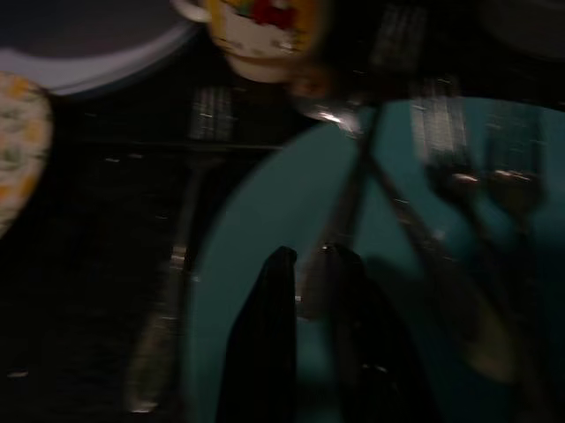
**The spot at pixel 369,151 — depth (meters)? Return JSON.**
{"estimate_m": 0.178}

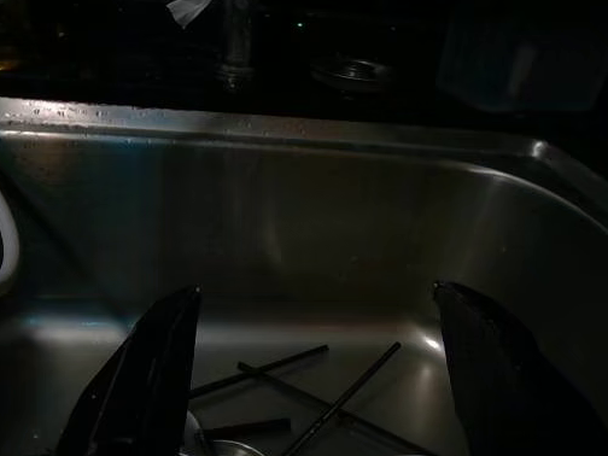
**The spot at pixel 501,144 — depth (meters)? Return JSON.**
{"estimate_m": 0.421}

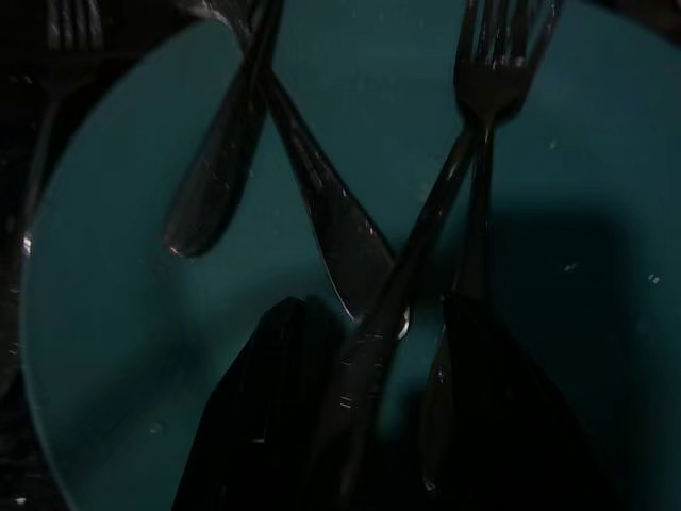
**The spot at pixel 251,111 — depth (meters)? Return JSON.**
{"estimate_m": 0.147}

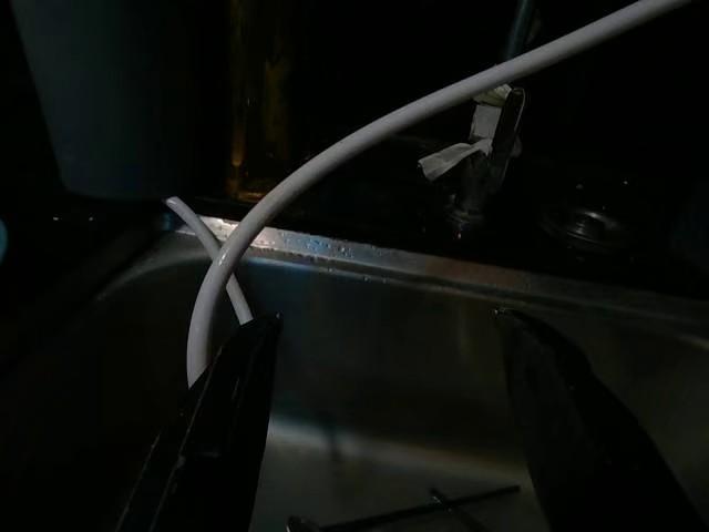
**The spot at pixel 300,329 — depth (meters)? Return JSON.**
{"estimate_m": 0.380}

